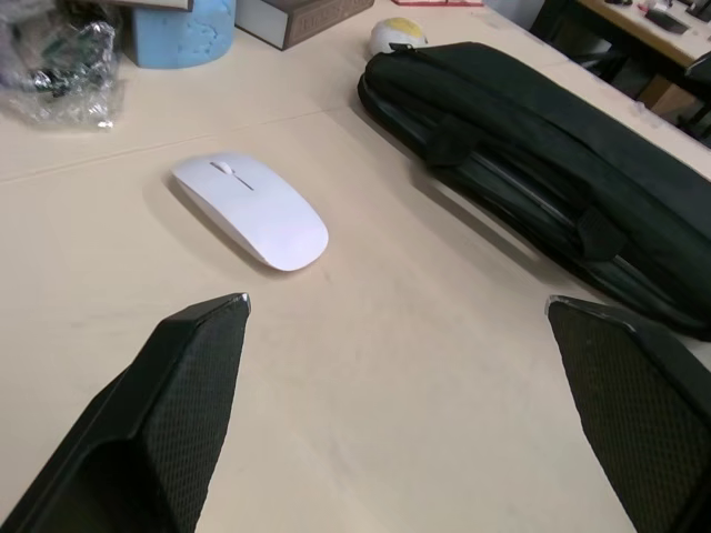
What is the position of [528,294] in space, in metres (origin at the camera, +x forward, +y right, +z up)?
(0.313, 0.123, -0.021)

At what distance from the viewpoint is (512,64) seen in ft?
1.608

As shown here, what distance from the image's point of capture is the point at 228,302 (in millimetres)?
90

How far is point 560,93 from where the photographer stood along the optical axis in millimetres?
470

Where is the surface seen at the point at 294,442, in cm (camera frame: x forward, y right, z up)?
(19.9, -2.8, -8.1)

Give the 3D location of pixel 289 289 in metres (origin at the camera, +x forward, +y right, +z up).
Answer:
(0.261, -0.040, -0.014)

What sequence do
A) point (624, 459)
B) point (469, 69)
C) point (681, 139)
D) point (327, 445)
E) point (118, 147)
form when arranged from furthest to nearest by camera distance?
point (681, 139) → point (469, 69) → point (118, 147) → point (327, 445) → point (624, 459)

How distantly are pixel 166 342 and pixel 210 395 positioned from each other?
0.013 metres

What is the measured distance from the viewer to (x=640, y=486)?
69mm

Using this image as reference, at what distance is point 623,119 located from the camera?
2.187ft

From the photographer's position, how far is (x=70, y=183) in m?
0.273

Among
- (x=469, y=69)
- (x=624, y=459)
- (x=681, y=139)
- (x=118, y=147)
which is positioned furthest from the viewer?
(x=681, y=139)

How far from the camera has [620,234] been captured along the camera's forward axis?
330mm

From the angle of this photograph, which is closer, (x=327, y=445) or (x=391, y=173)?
(x=327, y=445)

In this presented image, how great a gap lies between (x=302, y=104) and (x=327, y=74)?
0.083 metres

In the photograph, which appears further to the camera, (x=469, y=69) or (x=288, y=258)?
(x=469, y=69)

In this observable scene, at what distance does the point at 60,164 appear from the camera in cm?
28.1

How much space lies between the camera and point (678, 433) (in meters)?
0.062

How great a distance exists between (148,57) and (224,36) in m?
0.092

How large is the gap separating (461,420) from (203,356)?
0.187 metres

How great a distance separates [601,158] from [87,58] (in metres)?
0.429

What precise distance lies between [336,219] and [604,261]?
20.6 centimetres
